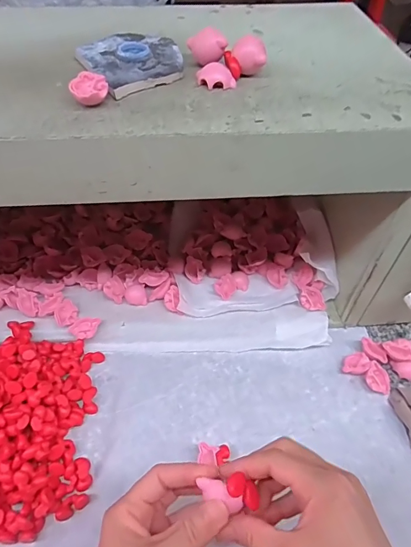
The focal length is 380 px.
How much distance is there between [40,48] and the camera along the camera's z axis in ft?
1.172

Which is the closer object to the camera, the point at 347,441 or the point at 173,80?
the point at 173,80

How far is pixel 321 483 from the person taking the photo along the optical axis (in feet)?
0.755

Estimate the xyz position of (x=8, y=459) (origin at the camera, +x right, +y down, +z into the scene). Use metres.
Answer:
(-0.189, 0.178, 0.363)

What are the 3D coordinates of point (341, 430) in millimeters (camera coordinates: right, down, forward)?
(150, 174, 431)

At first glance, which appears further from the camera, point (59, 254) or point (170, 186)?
point (59, 254)

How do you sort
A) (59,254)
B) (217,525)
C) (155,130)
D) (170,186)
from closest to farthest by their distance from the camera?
1. (217,525)
2. (155,130)
3. (170,186)
4. (59,254)

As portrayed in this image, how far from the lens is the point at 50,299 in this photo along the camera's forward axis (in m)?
0.496

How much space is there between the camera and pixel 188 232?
580 mm

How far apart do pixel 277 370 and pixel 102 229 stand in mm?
314

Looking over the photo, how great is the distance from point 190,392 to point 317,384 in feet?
0.507

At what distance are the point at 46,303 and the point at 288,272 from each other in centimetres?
33.0

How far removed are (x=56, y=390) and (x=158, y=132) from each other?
30.6 cm

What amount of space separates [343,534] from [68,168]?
29.8 cm

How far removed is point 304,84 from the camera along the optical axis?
331 mm

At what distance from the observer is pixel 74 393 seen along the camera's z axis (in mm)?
434

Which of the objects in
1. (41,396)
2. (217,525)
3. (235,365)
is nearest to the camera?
(217,525)

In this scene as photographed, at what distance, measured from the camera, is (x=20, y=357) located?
1.448ft

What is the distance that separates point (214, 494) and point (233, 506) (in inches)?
0.58

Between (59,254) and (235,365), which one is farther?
(59,254)

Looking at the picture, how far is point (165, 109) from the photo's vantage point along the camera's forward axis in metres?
0.297

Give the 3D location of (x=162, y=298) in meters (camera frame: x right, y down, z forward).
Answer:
(-0.057, 0.033, 0.505)

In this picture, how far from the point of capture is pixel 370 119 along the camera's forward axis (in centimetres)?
30.2
